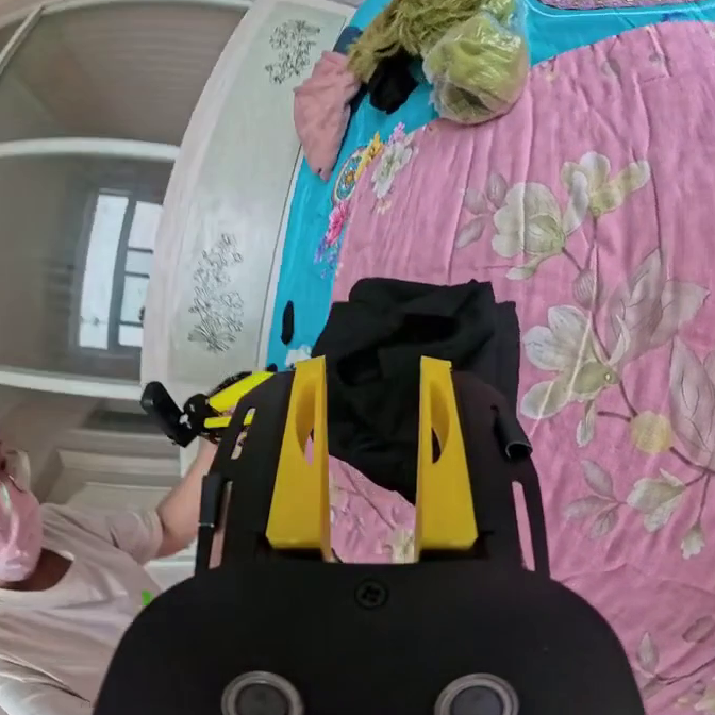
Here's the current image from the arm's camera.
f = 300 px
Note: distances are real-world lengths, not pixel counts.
the spot at pixel (183, 283) ↔ the spot at pixel (377, 545) distance:
112 centimeters
the spot at pixel (478, 177) ↔ the spot at pixel (515, 223) distance:
11 centimeters
the spot at pixel (252, 518) ↔ the spot at pixel (612, 402) distance:
27 centimeters
lens-to-spot at pixel (377, 545) distance:
46 centimeters
depth order the spot at pixel (515, 223) vs the spot at pixel (252, 518) - farther:
the spot at pixel (515, 223)
